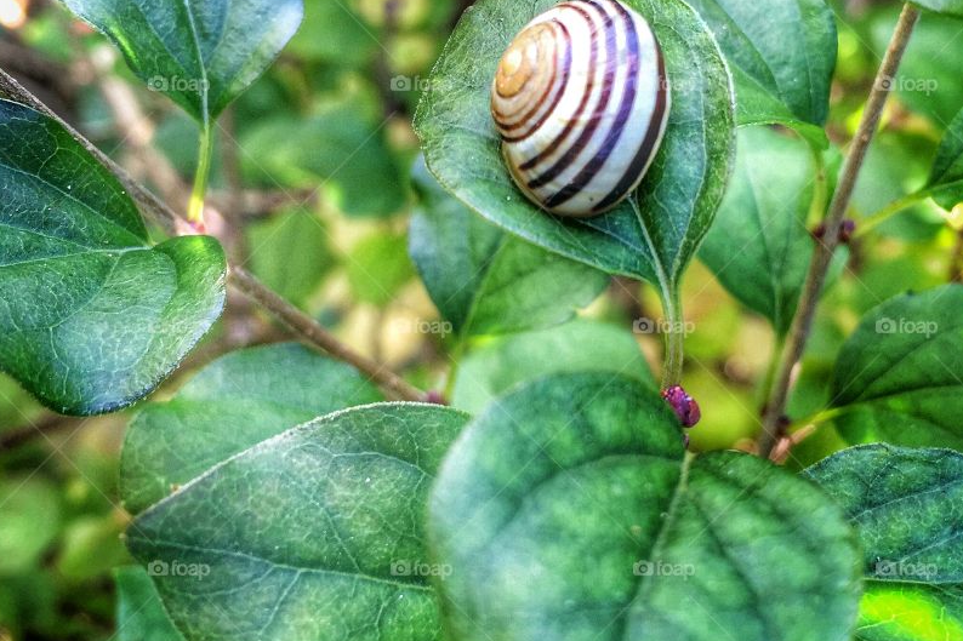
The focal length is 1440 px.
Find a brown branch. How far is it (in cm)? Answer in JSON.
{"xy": [831, 232], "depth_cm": 15.6}
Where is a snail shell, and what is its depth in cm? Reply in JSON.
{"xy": [581, 104], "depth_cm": 13.9}
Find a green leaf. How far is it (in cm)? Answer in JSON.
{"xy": [630, 591], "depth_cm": 11.0}
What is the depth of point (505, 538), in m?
0.108
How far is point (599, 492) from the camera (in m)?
0.114
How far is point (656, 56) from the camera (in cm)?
13.5
